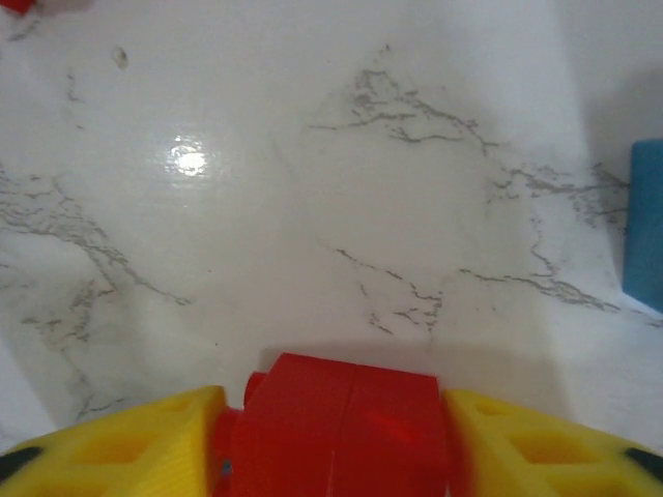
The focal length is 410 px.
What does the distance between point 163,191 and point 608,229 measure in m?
0.100

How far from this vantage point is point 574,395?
3.60 inches

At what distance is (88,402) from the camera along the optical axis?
0.116 meters

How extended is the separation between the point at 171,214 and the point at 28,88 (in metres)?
0.048

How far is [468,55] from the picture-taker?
0.082m

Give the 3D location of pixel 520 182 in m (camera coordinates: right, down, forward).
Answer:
(0.040, -0.014, 0.085)

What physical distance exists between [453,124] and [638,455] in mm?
66

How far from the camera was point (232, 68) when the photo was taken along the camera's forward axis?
9.1 centimetres

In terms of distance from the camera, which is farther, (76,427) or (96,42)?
(96,42)

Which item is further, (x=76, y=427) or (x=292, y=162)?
(x=292, y=162)

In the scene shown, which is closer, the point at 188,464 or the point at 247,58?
the point at 188,464

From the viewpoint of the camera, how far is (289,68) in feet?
0.291

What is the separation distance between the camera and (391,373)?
0.096 m

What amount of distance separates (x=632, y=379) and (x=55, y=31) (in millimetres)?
155

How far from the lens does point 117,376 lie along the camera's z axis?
4.44 inches

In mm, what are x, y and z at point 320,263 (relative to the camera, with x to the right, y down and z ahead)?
(-2, 3, 96)

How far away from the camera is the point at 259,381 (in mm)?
93
